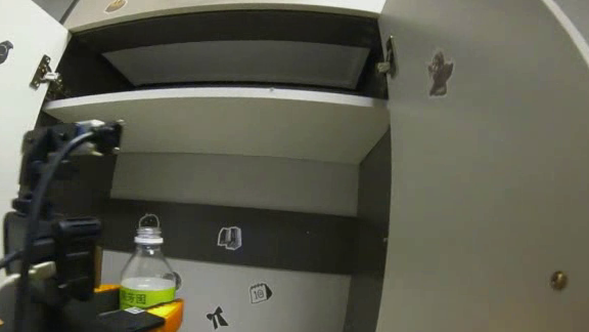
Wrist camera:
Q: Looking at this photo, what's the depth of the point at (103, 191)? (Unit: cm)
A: 56.9 cm
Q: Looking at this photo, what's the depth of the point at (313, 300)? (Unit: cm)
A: 54.4 cm
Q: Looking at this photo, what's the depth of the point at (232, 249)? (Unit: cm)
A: 56.7 cm
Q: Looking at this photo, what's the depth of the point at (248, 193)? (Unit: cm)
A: 59.8 cm
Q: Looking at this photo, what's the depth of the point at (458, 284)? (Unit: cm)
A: 17.1 cm
